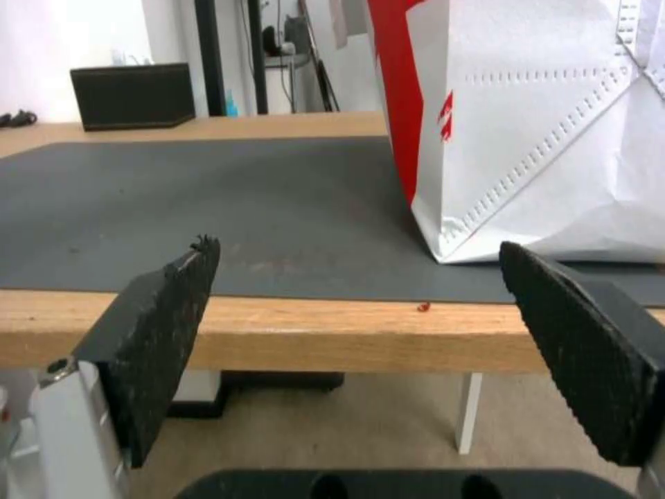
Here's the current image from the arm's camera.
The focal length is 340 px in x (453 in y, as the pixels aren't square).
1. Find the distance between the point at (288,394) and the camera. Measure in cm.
Somewhere near 123.9 centimeters.
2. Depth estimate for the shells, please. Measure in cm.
I can't tell, because I don't see any shells.
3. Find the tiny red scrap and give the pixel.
(423,306)
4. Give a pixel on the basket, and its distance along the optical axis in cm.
I can't spot any basket.
